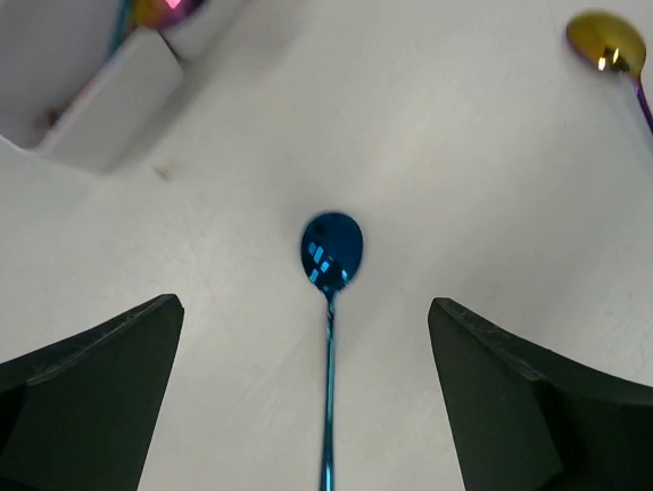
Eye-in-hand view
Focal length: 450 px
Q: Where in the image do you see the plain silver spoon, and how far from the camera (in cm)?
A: not in the image
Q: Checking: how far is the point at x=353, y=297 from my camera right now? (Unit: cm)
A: 28.9 cm
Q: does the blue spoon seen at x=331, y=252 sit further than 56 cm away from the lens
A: no
